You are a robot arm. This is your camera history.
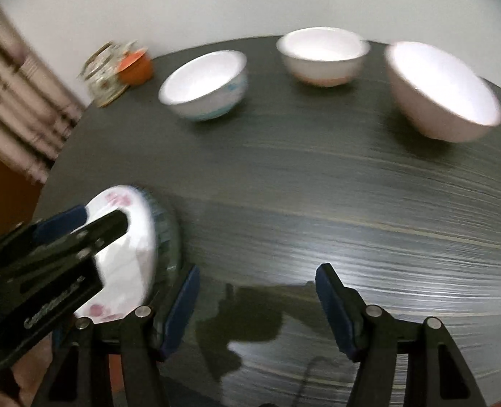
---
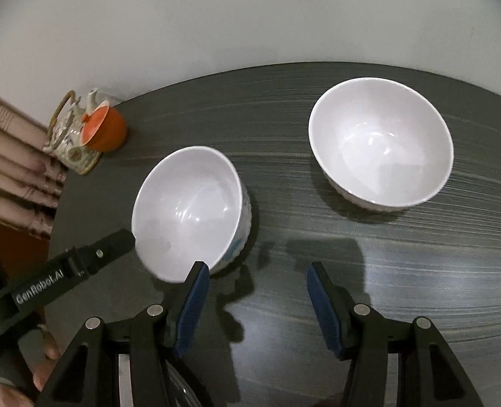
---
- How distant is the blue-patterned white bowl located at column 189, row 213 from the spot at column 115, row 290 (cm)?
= 17.8
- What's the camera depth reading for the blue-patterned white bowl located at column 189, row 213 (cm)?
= 22.8
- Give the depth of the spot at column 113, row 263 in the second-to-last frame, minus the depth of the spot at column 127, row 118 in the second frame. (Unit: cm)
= -18.0
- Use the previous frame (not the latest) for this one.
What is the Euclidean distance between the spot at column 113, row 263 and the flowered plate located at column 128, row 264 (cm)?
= 2.5
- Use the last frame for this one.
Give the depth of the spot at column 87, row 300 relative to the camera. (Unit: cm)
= 28.1
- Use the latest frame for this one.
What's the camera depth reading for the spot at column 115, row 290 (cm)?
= 26.2
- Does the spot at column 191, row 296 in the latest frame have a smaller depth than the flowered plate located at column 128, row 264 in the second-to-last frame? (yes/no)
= Yes
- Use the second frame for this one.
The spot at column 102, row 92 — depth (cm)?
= 39.1
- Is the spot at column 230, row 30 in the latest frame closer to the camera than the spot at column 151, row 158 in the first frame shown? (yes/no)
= Yes
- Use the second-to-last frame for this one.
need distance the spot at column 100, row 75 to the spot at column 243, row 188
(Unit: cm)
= 49.8
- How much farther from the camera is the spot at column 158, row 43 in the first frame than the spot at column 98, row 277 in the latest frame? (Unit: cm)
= 15.6
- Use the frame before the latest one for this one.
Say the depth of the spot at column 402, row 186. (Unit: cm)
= 19.1
